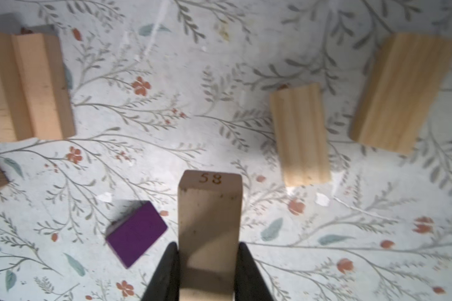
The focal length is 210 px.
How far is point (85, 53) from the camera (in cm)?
16.3
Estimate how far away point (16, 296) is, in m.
0.245
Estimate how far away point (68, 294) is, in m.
0.227
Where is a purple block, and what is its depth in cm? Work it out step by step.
Location: (130, 239)
Edge pixels: (125, 220), (148, 247)
Size in the image = √((148 - 125)² + (247 - 220)²) = 35 px
True size ≈ 2.8 cm
Depth = focal length · true size / size in the image = 210 · 2.8 / 35 = 16.8 cm
